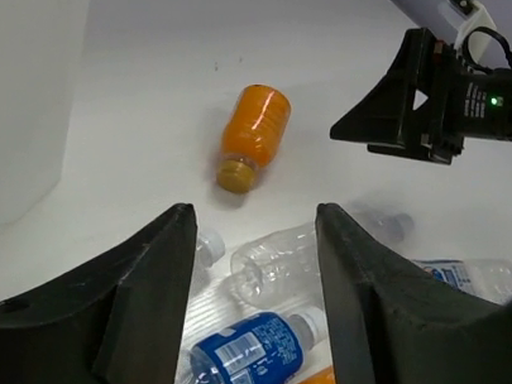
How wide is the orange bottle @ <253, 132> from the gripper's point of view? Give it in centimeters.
Around 5.9 cm, I'd say.
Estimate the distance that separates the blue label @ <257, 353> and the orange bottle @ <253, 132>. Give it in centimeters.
They're about 23.1 cm apart.
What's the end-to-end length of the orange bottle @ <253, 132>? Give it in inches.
It's 4.9 in long.
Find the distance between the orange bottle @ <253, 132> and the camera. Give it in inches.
Approximately 20.5 in.
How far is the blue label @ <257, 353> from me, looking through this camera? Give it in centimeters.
About 36.6 cm.
